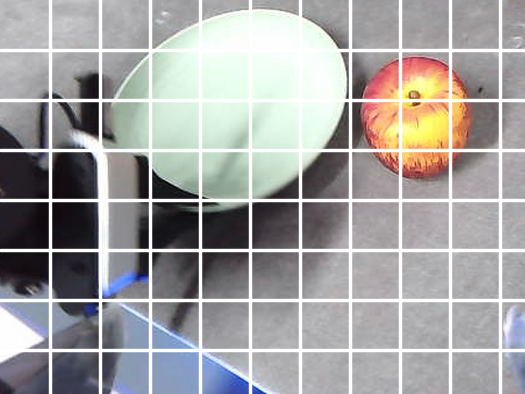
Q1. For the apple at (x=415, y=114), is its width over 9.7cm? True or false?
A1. false

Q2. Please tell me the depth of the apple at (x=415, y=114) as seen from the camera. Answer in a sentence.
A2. That's 34.0cm.

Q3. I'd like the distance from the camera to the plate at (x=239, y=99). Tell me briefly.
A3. About 47.1cm from the camera.

